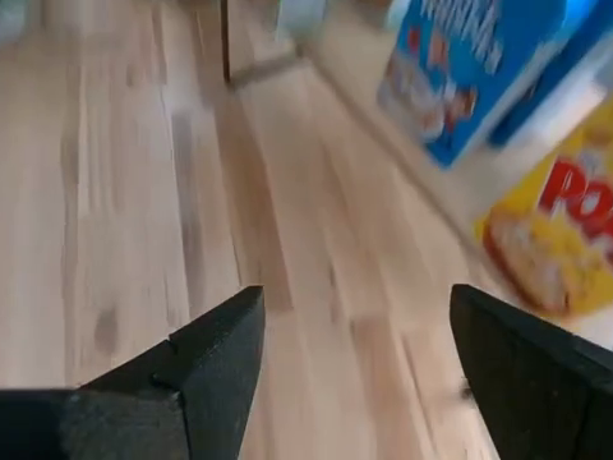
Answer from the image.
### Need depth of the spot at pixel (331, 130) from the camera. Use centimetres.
About 46.2cm

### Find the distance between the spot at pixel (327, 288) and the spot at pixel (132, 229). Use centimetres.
About 18.5cm

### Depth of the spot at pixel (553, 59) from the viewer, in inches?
About 8.4in

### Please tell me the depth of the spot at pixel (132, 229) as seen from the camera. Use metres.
About 0.381m

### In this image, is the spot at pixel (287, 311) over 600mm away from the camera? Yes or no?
No

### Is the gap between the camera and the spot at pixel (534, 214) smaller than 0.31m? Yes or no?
Yes

